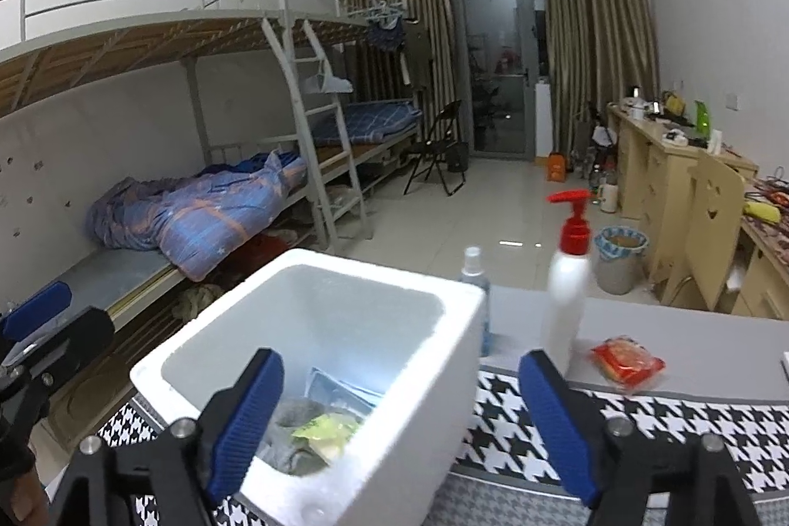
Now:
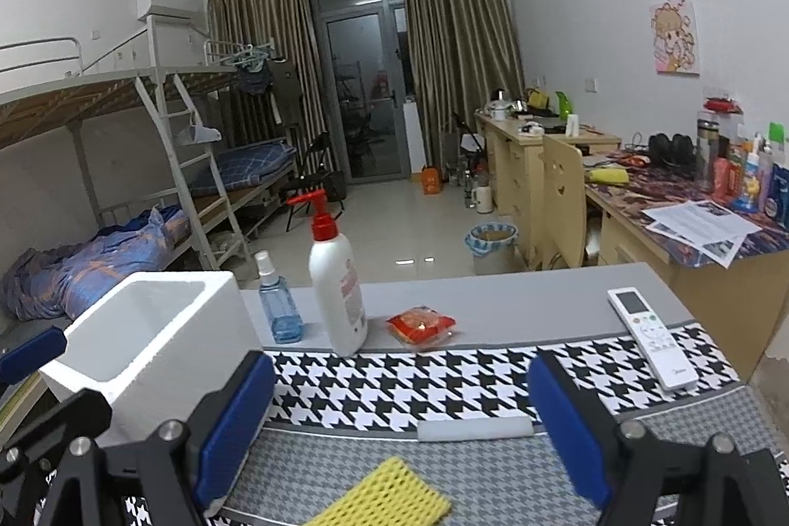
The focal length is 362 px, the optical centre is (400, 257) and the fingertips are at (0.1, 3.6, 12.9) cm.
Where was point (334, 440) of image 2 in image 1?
[539, 498]
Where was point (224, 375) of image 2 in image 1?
[447, 425]
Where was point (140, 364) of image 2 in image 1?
[376, 449]
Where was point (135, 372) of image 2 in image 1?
[371, 463]
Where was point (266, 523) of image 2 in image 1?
out of view
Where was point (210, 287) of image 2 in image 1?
[453, 311]
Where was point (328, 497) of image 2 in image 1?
out of view
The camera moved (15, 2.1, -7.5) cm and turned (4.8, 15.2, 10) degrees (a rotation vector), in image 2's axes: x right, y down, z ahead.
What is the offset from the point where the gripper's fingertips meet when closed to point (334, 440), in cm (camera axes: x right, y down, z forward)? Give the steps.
In image 1: (539, 498)
Lens distortion: too large to triangulate
Depth by eye ≈ 31.7 cm
Right of the camera ≈ -6.4 cm
Down from the camera ≈ 17.8 cm
Offset = (right, down, depth) - fingertips = (-6.4, 17.8, 31.7) - (0.1, 3.6, 12.9) = (-6.5, 14.2, 18.8) cm
Would closing now pinch that exact spot? no
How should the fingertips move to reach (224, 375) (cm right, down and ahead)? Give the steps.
In image 1: (447, 425)
Lens distortion: too large to triangulate
Depth by eye ≈ 28.2 cm
Right of the camera ≈ -15.6 cm
Down from the camera ≈ 10.4 cm
Offset = (right, down, depth) - fingertips = (-15.6, 10.4, 28.2) - (0.1, 3.6, 12.9) = (-15.7, 6.8, 15.3) cm
Would closing now pinch that exact spot? no
